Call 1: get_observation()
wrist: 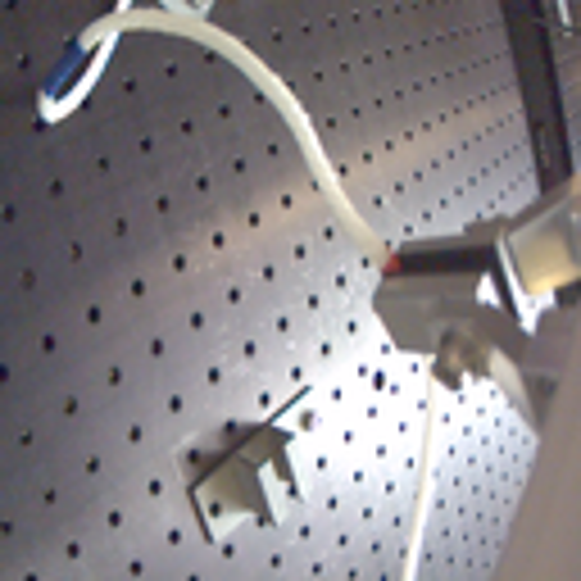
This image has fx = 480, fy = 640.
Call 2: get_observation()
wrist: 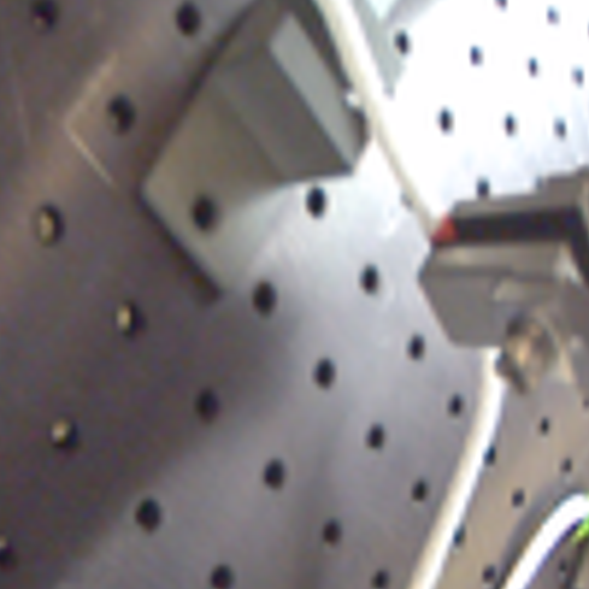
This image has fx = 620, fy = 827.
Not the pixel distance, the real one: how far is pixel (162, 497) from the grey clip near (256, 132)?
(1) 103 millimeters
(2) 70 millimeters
2
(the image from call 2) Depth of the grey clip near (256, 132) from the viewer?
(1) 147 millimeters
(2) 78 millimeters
1
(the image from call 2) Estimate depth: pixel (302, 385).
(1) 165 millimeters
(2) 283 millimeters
1
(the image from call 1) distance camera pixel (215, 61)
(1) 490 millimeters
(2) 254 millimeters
2
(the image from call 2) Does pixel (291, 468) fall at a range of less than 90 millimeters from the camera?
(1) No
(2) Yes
1
